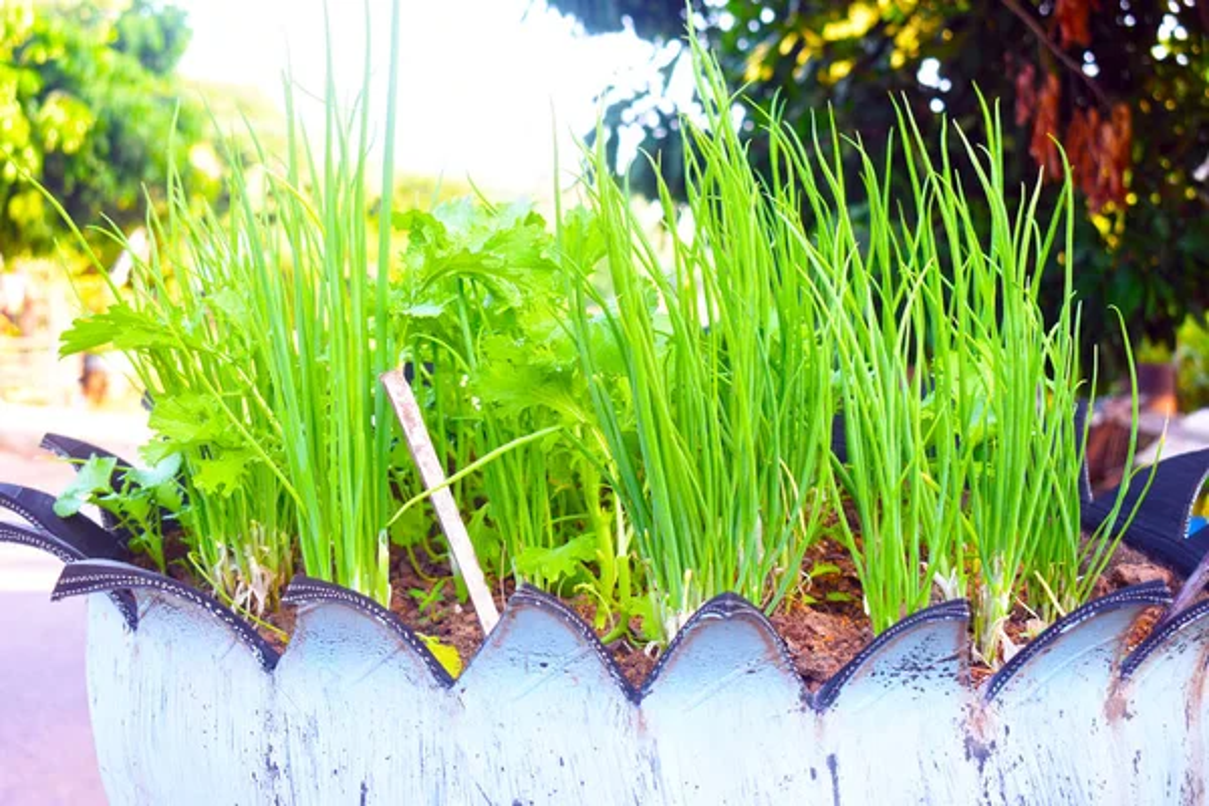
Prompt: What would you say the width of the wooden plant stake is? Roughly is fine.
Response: 1 centimetre

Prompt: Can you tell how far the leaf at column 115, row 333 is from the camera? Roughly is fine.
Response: 102 centimetres

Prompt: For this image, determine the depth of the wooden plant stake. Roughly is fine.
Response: 98 centimetres

